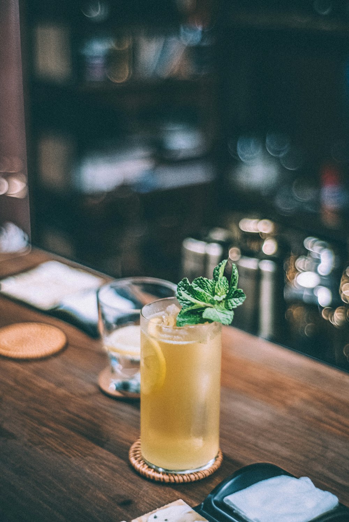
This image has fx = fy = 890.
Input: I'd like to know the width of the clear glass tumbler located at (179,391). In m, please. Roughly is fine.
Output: 0.06m.
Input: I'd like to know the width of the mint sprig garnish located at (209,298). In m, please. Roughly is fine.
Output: 0.05m.
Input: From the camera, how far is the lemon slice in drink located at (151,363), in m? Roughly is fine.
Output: 0.73m.
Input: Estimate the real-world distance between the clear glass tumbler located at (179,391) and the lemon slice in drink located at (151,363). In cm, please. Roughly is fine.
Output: 3cm.
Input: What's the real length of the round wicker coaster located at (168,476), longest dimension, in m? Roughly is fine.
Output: 0.07m.
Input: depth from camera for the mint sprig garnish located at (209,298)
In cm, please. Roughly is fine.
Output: 72cm.
